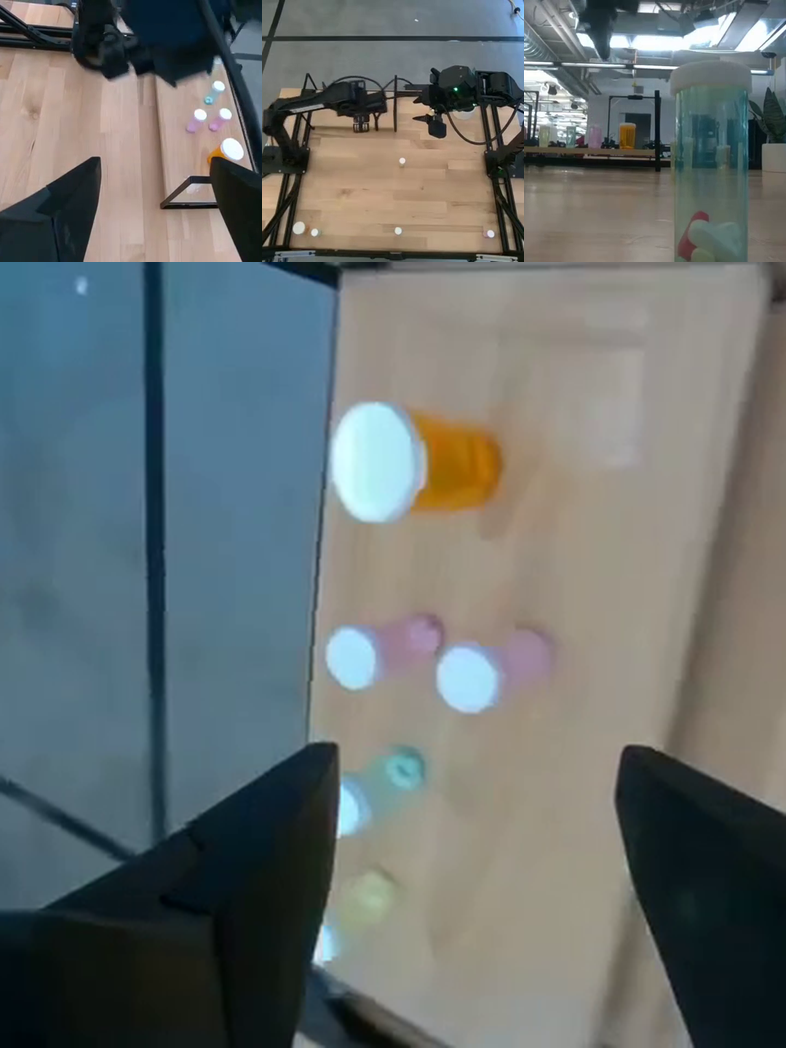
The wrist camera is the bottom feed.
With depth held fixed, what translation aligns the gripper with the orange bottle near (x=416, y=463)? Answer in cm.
left 1; up 3
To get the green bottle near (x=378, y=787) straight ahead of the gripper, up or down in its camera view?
down
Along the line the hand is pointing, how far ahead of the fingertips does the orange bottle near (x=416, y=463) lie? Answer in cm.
18
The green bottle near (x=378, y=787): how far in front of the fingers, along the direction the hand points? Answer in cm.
22
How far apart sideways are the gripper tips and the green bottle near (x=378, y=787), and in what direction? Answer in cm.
left 3
